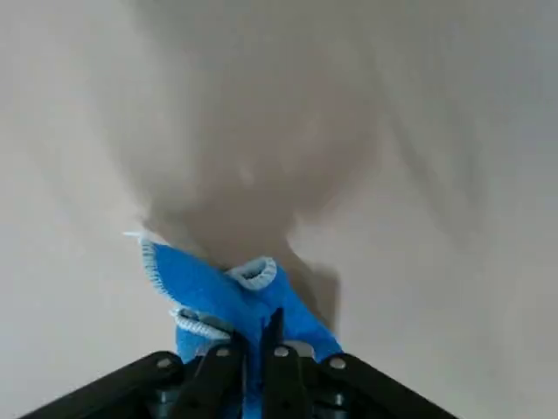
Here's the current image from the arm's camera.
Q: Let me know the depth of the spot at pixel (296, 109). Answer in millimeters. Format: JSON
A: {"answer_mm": 154}
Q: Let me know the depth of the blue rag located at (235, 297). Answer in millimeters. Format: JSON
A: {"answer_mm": 126}
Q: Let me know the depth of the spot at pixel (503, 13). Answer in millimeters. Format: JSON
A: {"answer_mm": 142}
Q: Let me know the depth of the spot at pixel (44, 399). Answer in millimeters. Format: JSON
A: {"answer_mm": 206}
